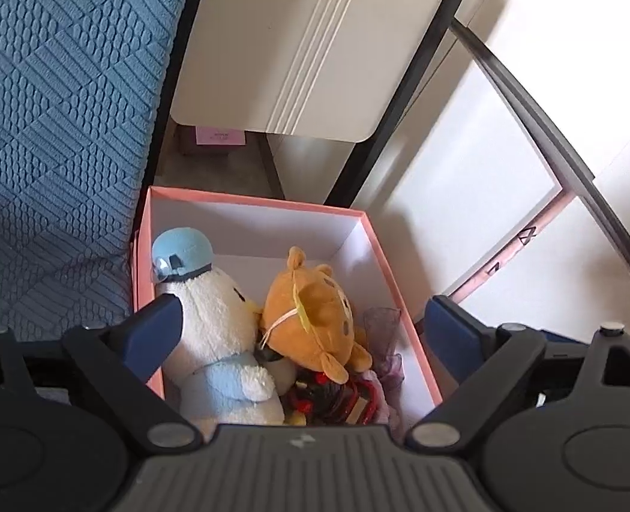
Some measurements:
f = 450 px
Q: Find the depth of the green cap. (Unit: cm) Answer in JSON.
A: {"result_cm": null}
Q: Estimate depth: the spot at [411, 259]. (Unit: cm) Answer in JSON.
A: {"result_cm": 68.2}
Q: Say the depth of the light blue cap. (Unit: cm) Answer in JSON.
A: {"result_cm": 42.0}
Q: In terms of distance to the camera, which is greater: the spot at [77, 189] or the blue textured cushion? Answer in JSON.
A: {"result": "spot at [77, 189]"}
